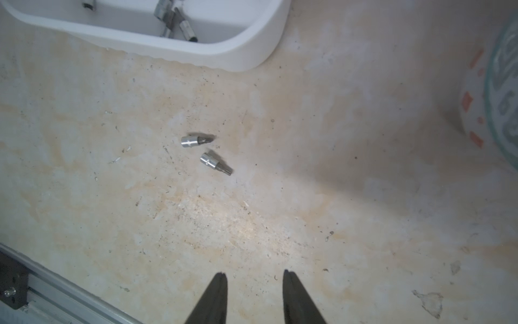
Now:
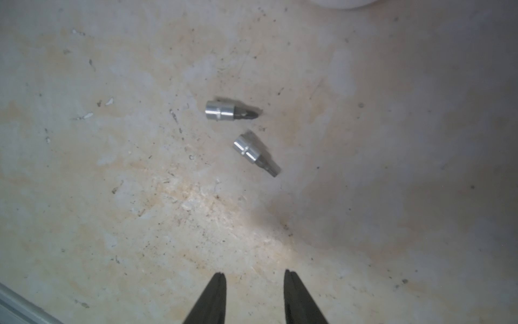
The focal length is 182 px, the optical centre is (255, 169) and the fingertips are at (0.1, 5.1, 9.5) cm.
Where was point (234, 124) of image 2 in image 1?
[201, 147]
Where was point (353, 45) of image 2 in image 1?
[259, 87]
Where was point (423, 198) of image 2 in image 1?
[326, 171]
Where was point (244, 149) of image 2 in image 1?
[206, 161]
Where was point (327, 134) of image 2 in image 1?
[256, 142]
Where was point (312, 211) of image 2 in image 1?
[259, 194]
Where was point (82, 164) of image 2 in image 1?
[117, 190]
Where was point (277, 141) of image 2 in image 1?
[228, 152]
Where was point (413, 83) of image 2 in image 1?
[300, 101]
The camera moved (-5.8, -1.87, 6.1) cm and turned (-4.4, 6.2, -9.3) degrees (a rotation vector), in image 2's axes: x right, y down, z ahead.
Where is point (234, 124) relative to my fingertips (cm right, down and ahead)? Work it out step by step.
In image 1: (201, 147)
Lens distortion: small
Corrected for the turn = (201, 147) rotated by (4.4, -6.2, 9.3) degrees = (184, 121)
Parallax in x = 184 - 234 = -50 px
Pixels from centre = 184 - 255 = -71 px
Depth = (focal length × move right - pixels from centre × move ahead) / parallax = (182 × (-5.8) - (-71) × 6.1) / (-50) = (-1055.6 - (-433.1)) / (-50) = -622.5 / (-50) = 12.4 cm
Right of the camera ≈ -1.4 cm
Down from the camera ≈ -2.9 cm
From the fingertips = (right, down, depth) - fingertips = (-1.4, -2.9, 12.4) - (0.1, 5.1, 9.5) = (-1.5, -8.0, 2.9) cm
Would closing now pinch that exact spot? no
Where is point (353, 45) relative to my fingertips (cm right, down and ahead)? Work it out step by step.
In image 1: (259, 87)
Lens distortion: small
Corrected for the turn = (259, 87) rotated by (4.4, -6.2, 9.3) degrees = (254, 70)
Parallax in x = 254 - 353 = -99 px
Pixels from centre = 254 - 255 = -1 px
Depth = (focal length × move right - pixels from centre × move ahead) / parallax = (182 × (-5.8) - (-1) × 6.1) / (-99) = (-1055.6 - (-6.1)) / (-99) = -1049.5 / (-99) = 10.6 cm
Right of the camera ≈ 5.7 cm
Down from the camera ≈ -6.7 cm
From the fingertips = (right, down, depth) - fingertips = (5.7, -6.7, 10.6) - (0.1, 5.1, 9.5) = (5.6, -11.8, 1.1) cm
Would closing now pinch that exact spot? no
